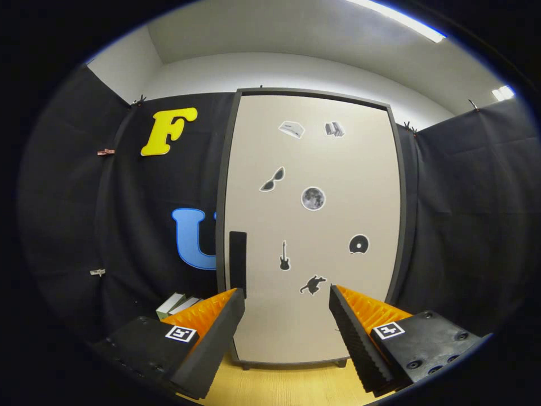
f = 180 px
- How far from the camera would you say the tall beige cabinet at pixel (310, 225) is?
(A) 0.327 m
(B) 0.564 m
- (A) 0.327 m
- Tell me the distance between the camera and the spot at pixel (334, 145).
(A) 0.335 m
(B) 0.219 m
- (A) 0.335 m
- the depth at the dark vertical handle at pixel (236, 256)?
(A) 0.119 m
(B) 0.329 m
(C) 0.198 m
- (B) 0.329 m
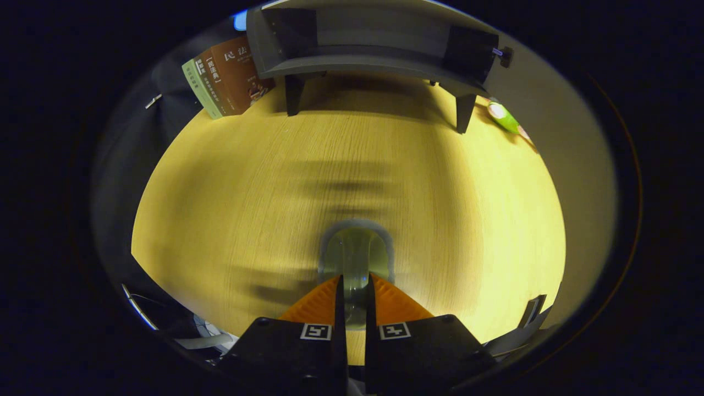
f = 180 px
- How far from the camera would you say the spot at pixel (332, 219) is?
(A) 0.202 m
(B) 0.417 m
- (A) 0.202 m
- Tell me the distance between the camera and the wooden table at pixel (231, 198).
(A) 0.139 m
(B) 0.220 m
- (B) 0.220 m
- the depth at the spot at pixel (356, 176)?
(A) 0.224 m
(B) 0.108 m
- (A) 0.224 m
